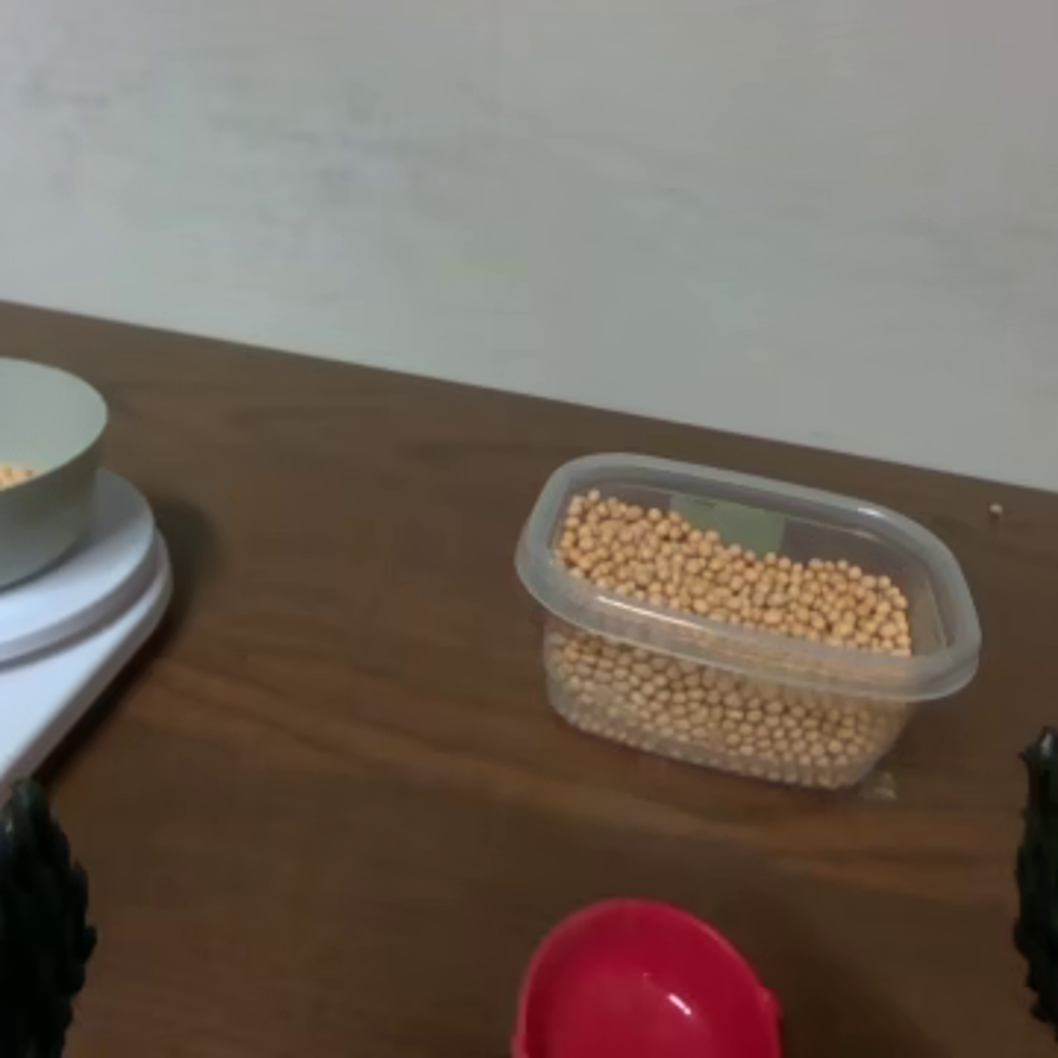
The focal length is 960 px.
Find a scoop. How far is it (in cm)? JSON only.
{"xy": [642, 988], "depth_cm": 25.3}
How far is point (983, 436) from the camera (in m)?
0.591
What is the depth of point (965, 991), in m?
0.281
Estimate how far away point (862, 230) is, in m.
0.546
